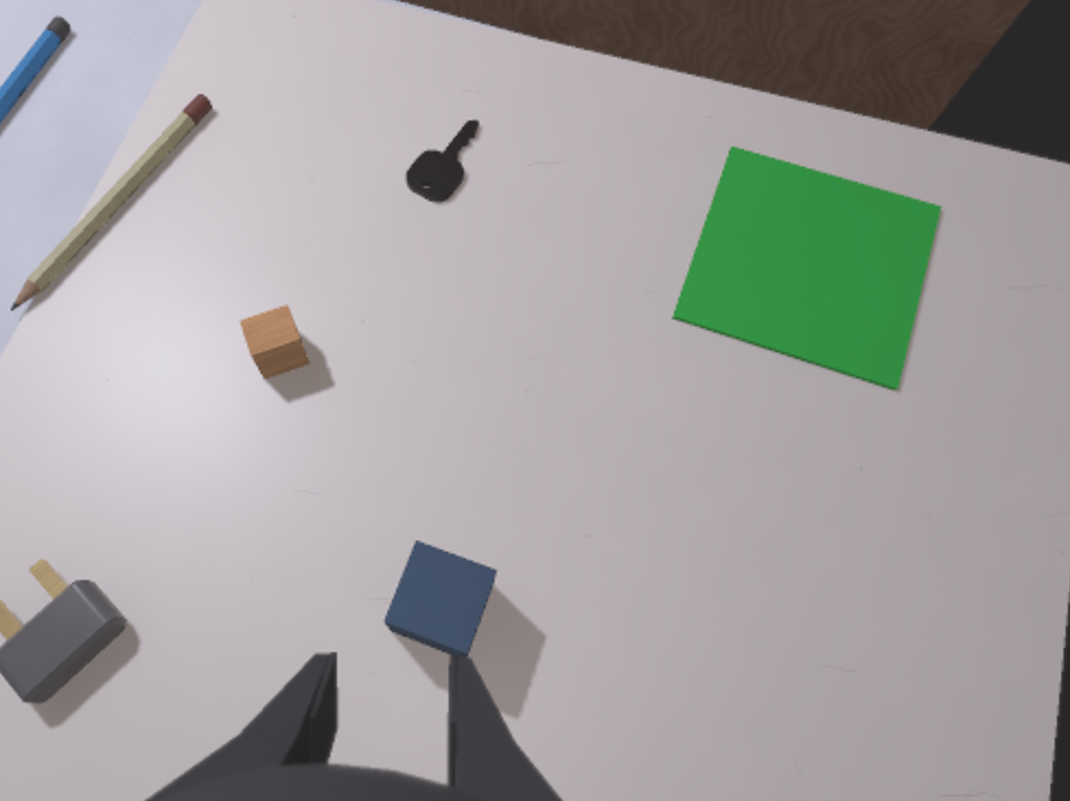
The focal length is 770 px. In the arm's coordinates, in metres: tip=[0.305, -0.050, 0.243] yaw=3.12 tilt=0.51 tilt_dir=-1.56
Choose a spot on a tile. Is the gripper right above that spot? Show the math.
Tile: at (810, 265)
Spot straight below the gripper: (423, 706)
Gap right in the image ≈ 0.165 m
Gap up in the image ≈ 0.192 m
Image right, in the arm's axes = (cos(yaw), sin(yaw)) = (cos(3.12), sin(3.12)) = (-1.000, 0.022)
Image up, in the arm's axes = (-sin(yaw), cos(yaw)) = (-0.022, -1.000)
Move = gap right × image right + gap up × image up = 0.165 × (-1.000, 0.022) + 0.192 × (-0.022, -1.000) = (-0.169, -0.188) m
New position = tip + move = (0.305, -0.050) + (-0.169, -0.188) = (0.136, -0.238) m
Distance to move = √((-0.169)² + (-0.188)²) = 0.253 m
Lined up (within 0.02 m)? 0.253 ≥ 0.02, so no
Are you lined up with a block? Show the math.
Block: at (274, 342)
Spot straight below the gripper: (423, 706)
Gap right in the image ≈ -0.064 m
Gap up in the image ≈ 0.141 m
Image right, in the arm's axes = (cos(yaw), sin(yaw)) = (cos(3.12), sin(3.12)) = (-1.000, 0.022)
Image up, in the arm's axes = (-sin(yaw), cos(yaw)) = (-0.022, -1.000)
Move = gap right × image right + gap up × image up = -0.064 × (-1.000, 0.022) + 0.141 × (-0.022, -1.000) = (0.061, -0.142) m
New position = tip + move = (0.305, -0.050) + (0.061, -0.142) = (0.366, -0.192) m
Distance to move = √(0.061² + (-0.142)²) = 0.155 m
Lined up (within 0.02 m)? 0.155 ≥ 0.02, so no
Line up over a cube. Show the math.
Cube: at (440, 600)
Spot straight below the gripper: (423, 706)
Gap right in the image ≈ 0.006 m
Gap up in the image ≈ 0.036 m
Image right, in the arm's axes = (cos(yaw), sin(yaw)) = (cos(3.12), sin(3.12)) = (-1.000, 0.022)
Image up, in the arm's axes = (-sin(yaw), cos(yaw)) = (-0.022, -1.000)
Move = gap right × image right + gap up × image up = 0.006 × (-1.000, 0.022) + 0.036 × (-0.022, -1.000) = (-0.007, -0.036) m
New position = tip + move = (0.305, -0.050) + (-0.007, -0.036) = (0.298, -0.086) m
Distance to move = √((-0.007)² + (-0.036)²) = 0.037 m
Lined up already (within 0.02 m)? 0.037 ≥ 0.02, so no
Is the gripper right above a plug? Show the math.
Plug: at (53, 635)
Spot straight below the gripper: (423, 706)
Gap right in the image ≈ -0.137 m
Gap up in the image ≈ 0.021 m
Image right, in the arm's axes = (cos(yaw), sin(yaw)) = (cos(3.12), sin(3.12)) = (-1.000, 0.022)
Image up, in the arm's axes = (-sin(yaw), cos(yaw)) = (-0.022, -1.000)
Move = gap right × image right + gap up × image up = -0.137 × (-1.000, 0.022) + 0.021 × (-0.022, -1.000) = (0.137, -0.024) m
New position = tip + move = (0.305, -0.050) + (0.137, -0.024) = (0.442, -0.074) m
Distance to move = √(0.137² + (-0.024)²) = 0.139 m
Lined up (within 0.02 m)? 0.139 ≥ 0.02, so no
